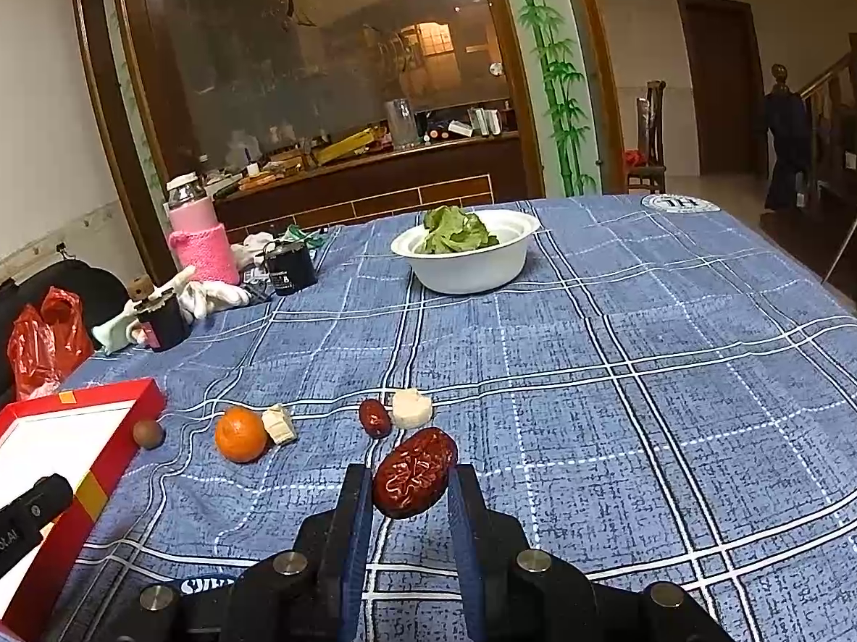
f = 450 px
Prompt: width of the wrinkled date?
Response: 1.9 cm.

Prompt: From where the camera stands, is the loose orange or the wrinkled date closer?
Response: The wrinkled date.

